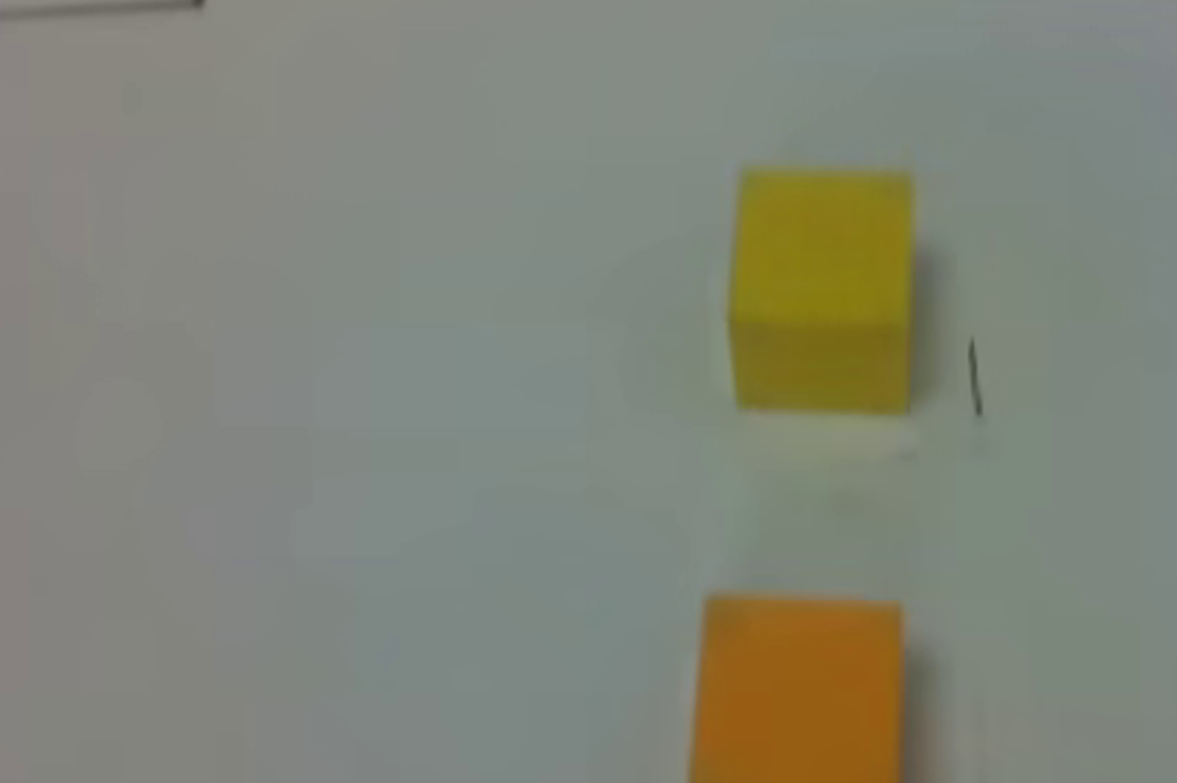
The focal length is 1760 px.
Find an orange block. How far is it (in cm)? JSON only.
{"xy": [792, 772], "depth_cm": 29.6}
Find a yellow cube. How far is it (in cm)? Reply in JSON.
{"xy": [818, 317], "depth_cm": 33.6}
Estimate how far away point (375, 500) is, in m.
0.363
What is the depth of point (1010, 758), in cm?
33.3
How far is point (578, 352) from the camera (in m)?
0.379
